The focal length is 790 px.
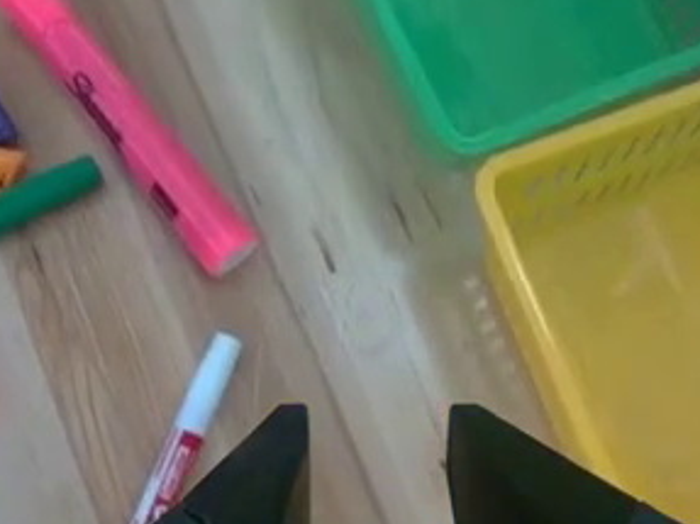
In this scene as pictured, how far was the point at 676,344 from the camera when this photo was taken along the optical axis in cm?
24.8

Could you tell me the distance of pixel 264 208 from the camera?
9.87 inches

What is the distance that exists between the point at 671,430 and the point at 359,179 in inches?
4.80

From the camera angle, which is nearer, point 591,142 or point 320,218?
point 591,142

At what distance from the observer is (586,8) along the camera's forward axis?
0.885 feet

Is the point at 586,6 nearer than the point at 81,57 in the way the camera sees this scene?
No

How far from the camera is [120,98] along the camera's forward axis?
23.8cm

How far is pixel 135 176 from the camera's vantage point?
24.9 cm

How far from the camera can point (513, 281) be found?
0.630 ft

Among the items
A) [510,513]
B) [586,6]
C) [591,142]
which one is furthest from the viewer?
[586,6]

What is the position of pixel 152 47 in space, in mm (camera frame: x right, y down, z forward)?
(-65, -71, 260)

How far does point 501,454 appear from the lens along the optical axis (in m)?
0.088

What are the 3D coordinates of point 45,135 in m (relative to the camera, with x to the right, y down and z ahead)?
(-0.098, -0.041, 0.251)

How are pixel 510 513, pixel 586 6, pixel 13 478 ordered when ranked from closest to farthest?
pixel 510 513
pixel 13 478
pixel 586 6

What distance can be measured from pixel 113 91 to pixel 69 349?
0.080 meters

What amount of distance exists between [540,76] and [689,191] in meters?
0.059

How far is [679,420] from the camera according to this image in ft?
0.796

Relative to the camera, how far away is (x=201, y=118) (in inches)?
10.06

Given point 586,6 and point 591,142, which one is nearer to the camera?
point 591,142

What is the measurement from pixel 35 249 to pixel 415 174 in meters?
0.123

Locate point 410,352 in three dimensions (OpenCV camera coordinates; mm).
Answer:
(18, 28, 244)

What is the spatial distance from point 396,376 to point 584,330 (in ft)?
0.194

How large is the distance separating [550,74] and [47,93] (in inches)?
6.44
